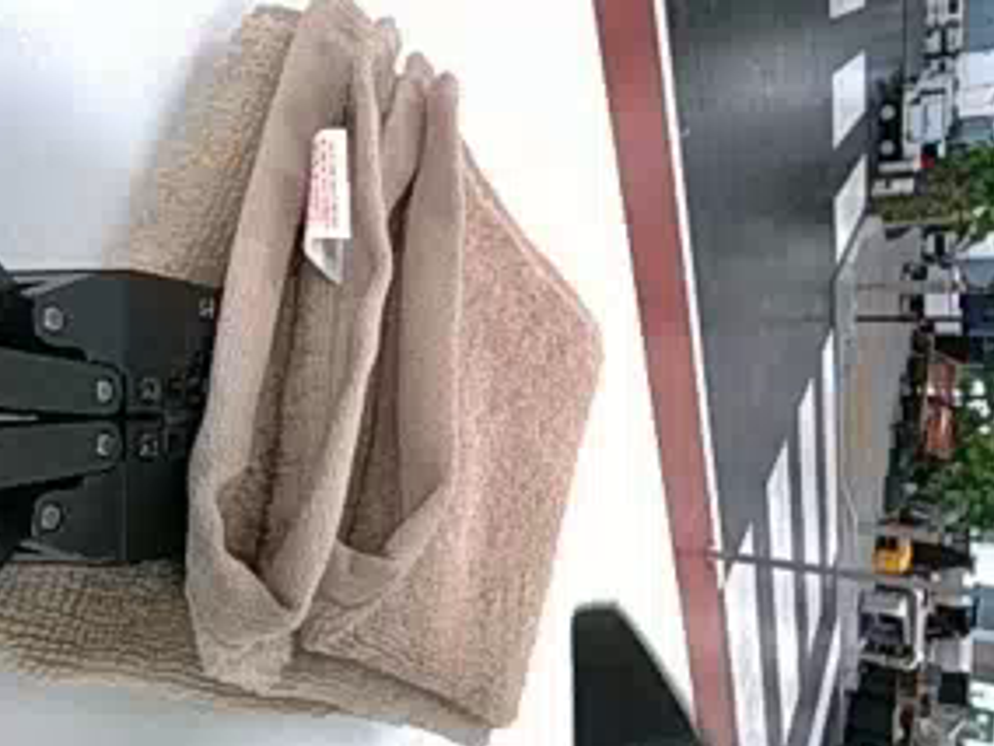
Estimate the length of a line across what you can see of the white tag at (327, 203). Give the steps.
Real size ~ 4.3 cm
Endpoints: (327, 131), (327, 278)
Size in pixels = 278 - 131 = 147 px
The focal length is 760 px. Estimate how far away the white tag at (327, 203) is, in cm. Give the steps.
Depth = focal length * real size / size in pixels = 760 * 4.3 / 147 = 22.2 cm
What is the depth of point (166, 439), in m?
0.197
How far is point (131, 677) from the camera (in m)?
0.216
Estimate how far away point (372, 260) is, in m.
0.220
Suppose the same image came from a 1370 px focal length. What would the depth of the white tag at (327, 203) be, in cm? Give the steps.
Depth = focal length * real size / size in pixels = 1370 * 4.3 / 147 = 40.1 cm
